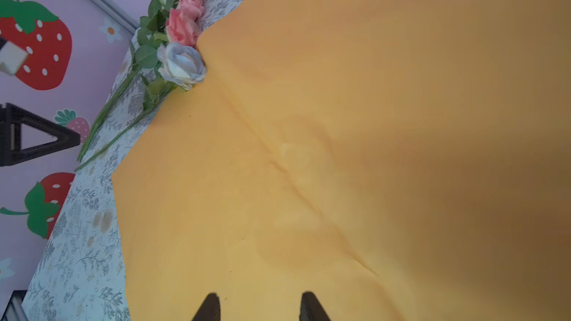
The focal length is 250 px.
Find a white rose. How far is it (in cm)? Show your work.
Pixel: (182, 69)
Endpoints: (172, 81), (189, 46)
Span in pixels = √((189 − 172)² + (81 − 46)²) = 39 px
Actual span ≈ 6.6 cm
Depth = focal length × actual span / span in pixels = 250 × 6.6 / 39 = 42.3 cm
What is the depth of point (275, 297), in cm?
23.2
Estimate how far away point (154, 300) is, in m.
0.322
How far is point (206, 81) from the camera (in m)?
0.420
